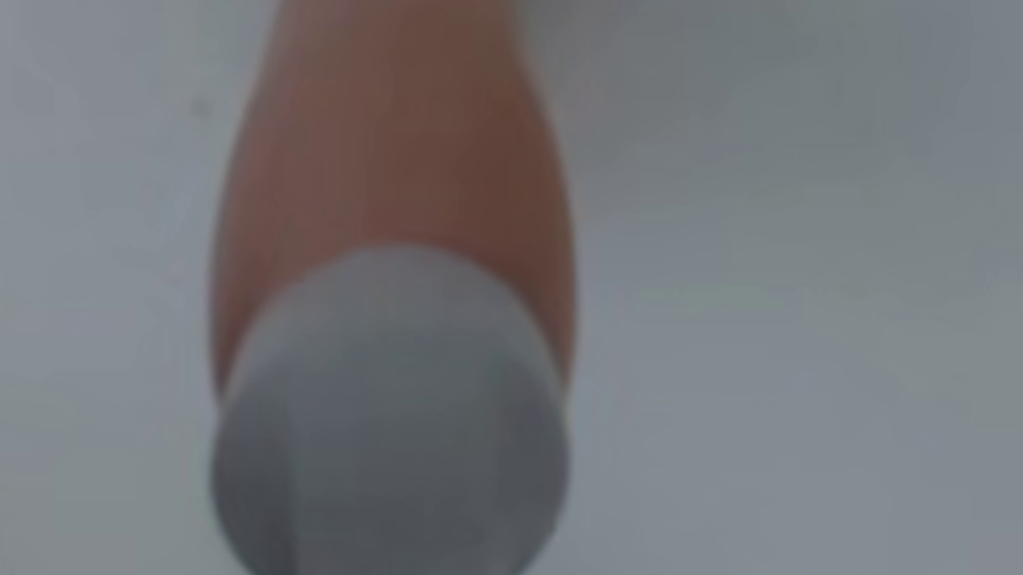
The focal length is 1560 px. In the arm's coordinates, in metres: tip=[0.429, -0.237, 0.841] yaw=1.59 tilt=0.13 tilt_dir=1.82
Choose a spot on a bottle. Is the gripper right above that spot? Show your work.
Bottle: at (394, 264)
Where the gripper would land: (494, 378)
Gap right in the picture ≈ -0.007 m
Gap up in the picture ≈ 0.005 m
Picture right, in the arm's axes = (cos(yaw), sin(yaw)) = (cos(1.59), sin(1.59)) = (-0.019, 1.000)
Picture up, in the arm's axes = (-sin(yaw), cos(yaw)) = (-1.000, -0.019)
Move = gap right * picture right + gap up * picture up = -0.007 * (-0.019, 1.000) + 0.005 * (-1.000, -0.019) = (-0.005, -0.007) m
Target = tip + move = (0.429, -0.237) + (-0.005, -0.007) = (0.424, -0.244) m
Length of the move = sqrt((-0.005)^2 + (-0.007)^2) = 0.009 m
Lined up (within 0.02 m)? 0.009 < 0.02, so yes
